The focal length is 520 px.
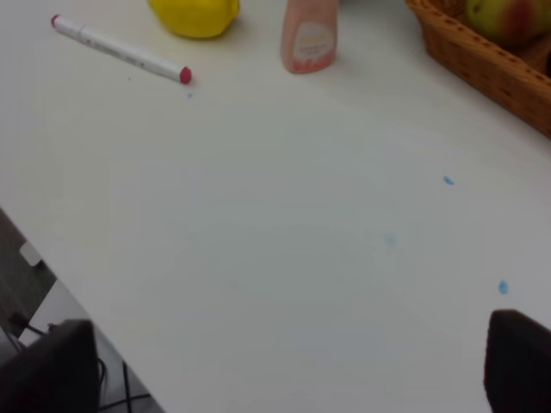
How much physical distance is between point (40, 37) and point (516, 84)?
1.484ft

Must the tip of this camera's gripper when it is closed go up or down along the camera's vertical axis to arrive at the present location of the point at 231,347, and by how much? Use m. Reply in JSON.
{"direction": "down", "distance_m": 0.065}

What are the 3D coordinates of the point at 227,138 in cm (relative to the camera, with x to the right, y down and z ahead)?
(-4.2, -6.4, 46.5)

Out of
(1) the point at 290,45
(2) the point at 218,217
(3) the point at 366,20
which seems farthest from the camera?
(3) the point at 366,20

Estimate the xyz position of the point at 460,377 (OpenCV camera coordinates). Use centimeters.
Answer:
(12.9, 11.5, 36.3)

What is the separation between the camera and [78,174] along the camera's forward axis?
1.427 ft

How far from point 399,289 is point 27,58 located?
0.404 m

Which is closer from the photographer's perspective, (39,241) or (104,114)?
(39,241)

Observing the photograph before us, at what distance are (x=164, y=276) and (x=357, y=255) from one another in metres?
0.150

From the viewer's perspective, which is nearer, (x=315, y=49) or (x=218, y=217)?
(x=218, y=217)

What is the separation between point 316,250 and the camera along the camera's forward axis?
0.410 meters

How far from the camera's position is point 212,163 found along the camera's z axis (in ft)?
1.474

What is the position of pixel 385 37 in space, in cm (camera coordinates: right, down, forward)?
(11.7, -18.3, 55.1)

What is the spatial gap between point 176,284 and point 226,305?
41 mm

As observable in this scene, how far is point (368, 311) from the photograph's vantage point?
0.385m

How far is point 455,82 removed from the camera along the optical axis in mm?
522

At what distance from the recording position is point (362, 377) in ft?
1.179

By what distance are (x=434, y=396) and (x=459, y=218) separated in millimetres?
150

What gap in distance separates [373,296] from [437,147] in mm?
165

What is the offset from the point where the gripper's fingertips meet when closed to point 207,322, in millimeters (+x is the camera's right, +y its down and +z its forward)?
(-52, 49, 253)

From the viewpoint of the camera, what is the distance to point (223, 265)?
0.398 meters

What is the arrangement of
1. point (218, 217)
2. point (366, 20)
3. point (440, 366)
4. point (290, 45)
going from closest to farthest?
1. point (440, 366)
2. point (218, 217)
3. point (290, 45)
4. point (366, 20)

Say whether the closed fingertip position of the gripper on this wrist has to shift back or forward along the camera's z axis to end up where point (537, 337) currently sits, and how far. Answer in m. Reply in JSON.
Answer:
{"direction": "back", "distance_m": 0.019}

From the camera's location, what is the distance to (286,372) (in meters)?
0.358

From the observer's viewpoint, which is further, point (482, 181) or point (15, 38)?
point (15, 38)

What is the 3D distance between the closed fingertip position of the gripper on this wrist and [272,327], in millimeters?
260

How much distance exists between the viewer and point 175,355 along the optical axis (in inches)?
14.13
